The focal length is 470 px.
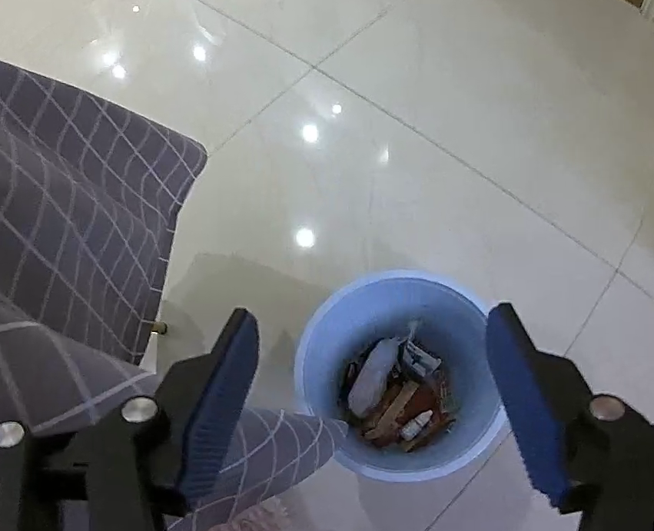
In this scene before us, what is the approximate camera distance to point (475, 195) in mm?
836

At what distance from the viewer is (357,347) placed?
0.69m

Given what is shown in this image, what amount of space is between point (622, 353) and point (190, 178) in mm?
732

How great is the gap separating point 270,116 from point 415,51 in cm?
36.7

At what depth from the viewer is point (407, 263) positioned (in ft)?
2.65

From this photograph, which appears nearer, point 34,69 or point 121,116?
point 121,116

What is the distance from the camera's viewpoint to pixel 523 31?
0.98 meters

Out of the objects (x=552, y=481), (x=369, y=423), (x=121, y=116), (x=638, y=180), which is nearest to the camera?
(x=552, y=481)

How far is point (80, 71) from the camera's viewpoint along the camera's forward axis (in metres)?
1.11

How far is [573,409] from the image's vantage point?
0.08 metres

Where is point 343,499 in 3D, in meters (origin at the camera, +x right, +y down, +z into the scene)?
(0.018, 0.370, 0.682)

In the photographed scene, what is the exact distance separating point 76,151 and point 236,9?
3.213ft

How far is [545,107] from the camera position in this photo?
0.89 m

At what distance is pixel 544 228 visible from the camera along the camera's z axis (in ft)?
2.61

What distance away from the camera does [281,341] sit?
786 millimetres

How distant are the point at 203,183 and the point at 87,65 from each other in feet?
1.98

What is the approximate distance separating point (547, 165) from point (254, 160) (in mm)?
584

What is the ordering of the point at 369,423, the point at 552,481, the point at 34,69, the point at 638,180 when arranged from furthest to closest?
the point at 34,69 → the point at 638,180 → the point at 369,423 → the point at 552,481

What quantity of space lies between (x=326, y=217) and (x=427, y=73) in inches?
16.07

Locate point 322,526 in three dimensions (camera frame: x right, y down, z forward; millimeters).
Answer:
(-16, 416, 668)

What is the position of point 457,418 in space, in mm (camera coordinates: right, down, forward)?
(190, 235, 669)

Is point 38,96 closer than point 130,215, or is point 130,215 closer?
point 38,96
